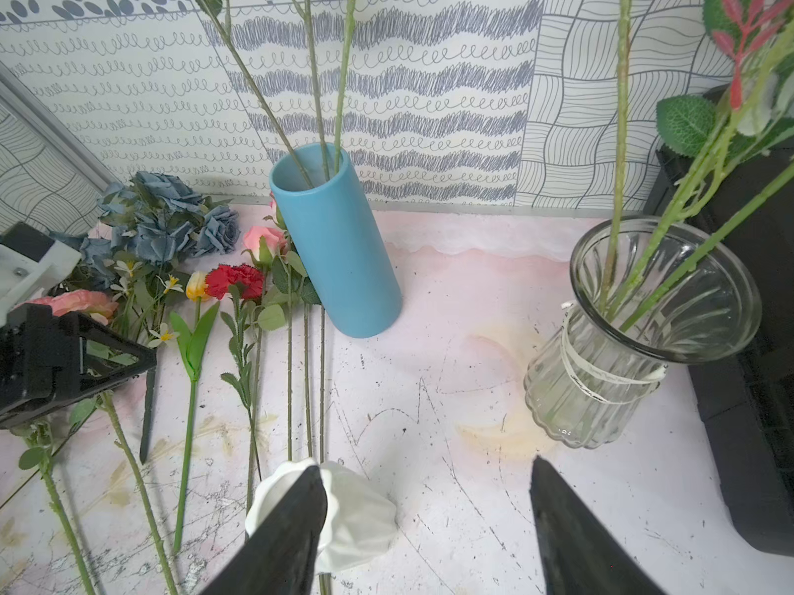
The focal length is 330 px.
closer to viewer the blue vase near (329, 219) vs the red carnation near (224, 275) - The blue vase.
the blue vase near (329, 219) measured length - 0.213 meters.
grip width for the blue vase near (329, 219) - 0.078 meters.
